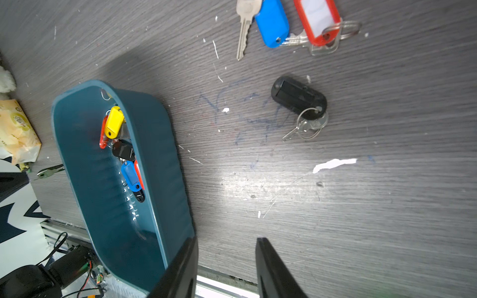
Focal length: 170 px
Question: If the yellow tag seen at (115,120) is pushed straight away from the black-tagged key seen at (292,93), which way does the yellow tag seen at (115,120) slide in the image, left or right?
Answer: left

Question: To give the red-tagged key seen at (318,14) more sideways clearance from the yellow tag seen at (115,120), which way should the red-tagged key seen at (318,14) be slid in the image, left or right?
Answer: right

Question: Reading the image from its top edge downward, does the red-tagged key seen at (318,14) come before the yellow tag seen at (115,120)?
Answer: yes

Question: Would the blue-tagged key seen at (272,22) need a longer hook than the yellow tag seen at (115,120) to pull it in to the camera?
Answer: no

